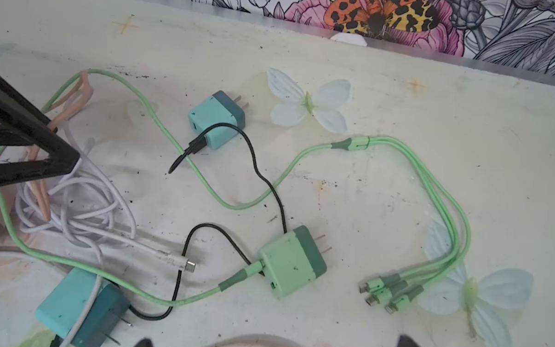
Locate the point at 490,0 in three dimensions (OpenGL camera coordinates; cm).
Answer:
(27.2, 20.6, -39.9)

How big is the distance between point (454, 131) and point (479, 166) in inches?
1.88

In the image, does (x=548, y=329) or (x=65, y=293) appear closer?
(x=65, y=293)

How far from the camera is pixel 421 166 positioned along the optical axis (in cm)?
32.8

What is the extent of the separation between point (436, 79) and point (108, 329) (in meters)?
0.438

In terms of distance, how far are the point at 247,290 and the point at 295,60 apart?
269 millimetres

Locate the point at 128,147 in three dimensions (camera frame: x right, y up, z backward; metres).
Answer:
(-0.151, 0.024, -0.312)

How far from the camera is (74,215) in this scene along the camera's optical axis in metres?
0.273

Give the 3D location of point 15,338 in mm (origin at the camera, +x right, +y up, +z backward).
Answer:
(-195, -115, -226)

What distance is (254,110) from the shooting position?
0.352m

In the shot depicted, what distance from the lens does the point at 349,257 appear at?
282 millimetres

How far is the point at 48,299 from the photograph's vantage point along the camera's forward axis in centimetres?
21.5

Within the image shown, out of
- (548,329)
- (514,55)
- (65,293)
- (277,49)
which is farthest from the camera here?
(514,55)

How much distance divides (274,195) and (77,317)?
17.9 centimetres

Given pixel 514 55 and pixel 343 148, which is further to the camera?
pixel 514 55

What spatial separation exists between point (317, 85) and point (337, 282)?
8.60 inches

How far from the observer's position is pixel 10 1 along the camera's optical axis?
39.4 centimetres

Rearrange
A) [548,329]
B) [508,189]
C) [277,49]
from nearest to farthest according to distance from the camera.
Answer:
1. [548,329]
2. [508,189]
3. [277,49]

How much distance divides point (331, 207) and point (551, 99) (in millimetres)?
351

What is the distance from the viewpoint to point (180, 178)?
0.302m

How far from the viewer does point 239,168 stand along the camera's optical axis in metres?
0.314

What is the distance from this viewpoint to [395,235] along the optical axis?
29.8cm

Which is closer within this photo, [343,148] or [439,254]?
[439,254]
